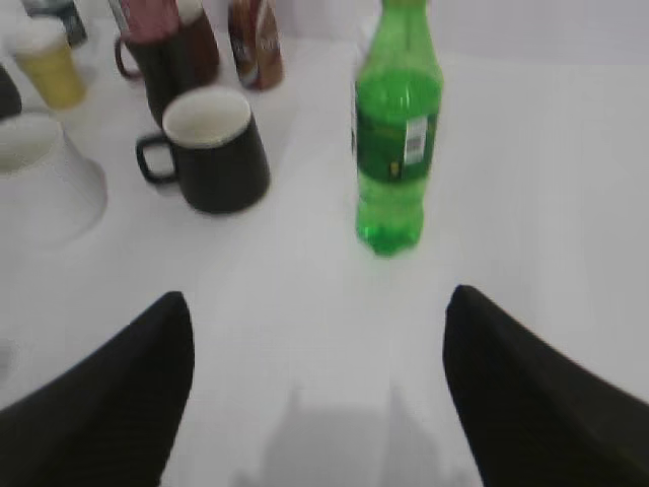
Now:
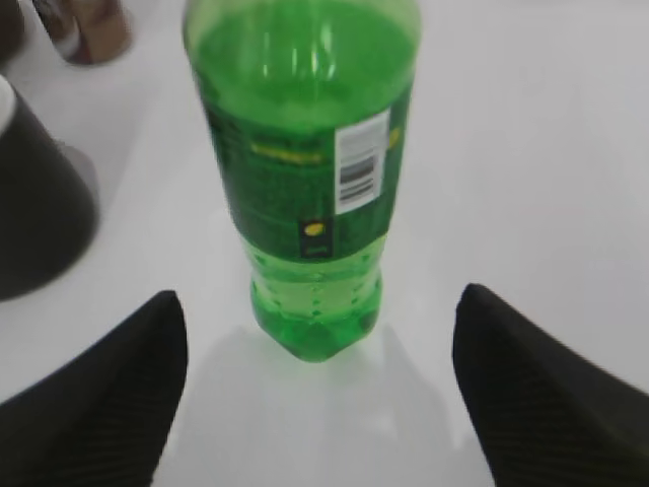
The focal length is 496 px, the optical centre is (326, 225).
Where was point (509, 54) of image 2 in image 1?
[527, 96]
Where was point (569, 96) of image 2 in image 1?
[562, 125]
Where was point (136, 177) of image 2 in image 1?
[288, 156]
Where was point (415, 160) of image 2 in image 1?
[454, 157]
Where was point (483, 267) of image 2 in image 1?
[486, 217]
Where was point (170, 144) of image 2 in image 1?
[308, 139]
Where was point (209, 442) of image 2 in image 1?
[329, 283]
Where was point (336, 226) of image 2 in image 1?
[403, 166]
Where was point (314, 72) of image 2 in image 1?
[401, 101]
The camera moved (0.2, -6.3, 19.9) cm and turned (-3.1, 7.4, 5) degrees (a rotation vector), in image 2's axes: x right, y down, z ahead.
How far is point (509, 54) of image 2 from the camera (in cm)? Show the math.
In image 1: (527, 96)
Lens distortion: small
Without the rotation = (527, 96) rotated by (3.1, -7.4, -5) degrees = (446, 59)
Parallax in x = 446 - 509 = -63 px
Pixels from centre = 446 - 326 = 120 px
Depth = (focal length * move right - pixels from centre * move ahead) / parallax = (496 * 0.2 - 120 * 19.9) / (-63) = (99.2 - 2388) / (-63) = -2288.8 / (-63) = 36.3 cm
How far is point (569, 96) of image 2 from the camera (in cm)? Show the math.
In image 1: (562, 125)
Lens distortion: small
Without the rotation = (562, 125) rotated by (3.1, -7.4, -5) degrees = (480, 86)
Parallax in x = 480 - 569 = -89 px
Pixels from centre = 480 - 326 = 154 px
Depth = (focal length * move right - pixels from centre * move ahead) / parallax = (496 * 0.2 - 154 * 19.9) / (-89) = (99.2 - 3064.6) / (-89) = -2965.4 / (-89) = 33.3 cm
